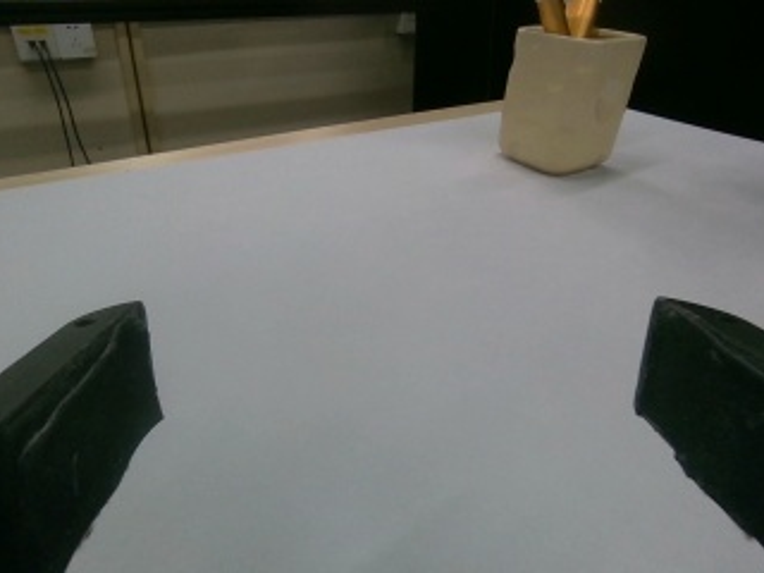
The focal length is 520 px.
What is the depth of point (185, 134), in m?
1.52
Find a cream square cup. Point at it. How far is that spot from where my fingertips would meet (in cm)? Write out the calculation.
Where the fingertips would meet: at (388, 321), depth ≈ 11.4 cm
Cream square cup: at (574, 72), depth ≈ 39.7 cm
Forward = object depth - fingertip depth = 39.7 - 11.4 = 28.3 cm
Right of the fingertips ≈ 16.8 cm
Down from the fingertips ≈ -17.3 cm
Distance = sqrt(forward^2 + right^2 + down^2) = sqrt(28.3^2 + 16.8^2 + (-17.3)^2) = 37.2 cm
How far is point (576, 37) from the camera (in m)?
0.41
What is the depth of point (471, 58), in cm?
127.2
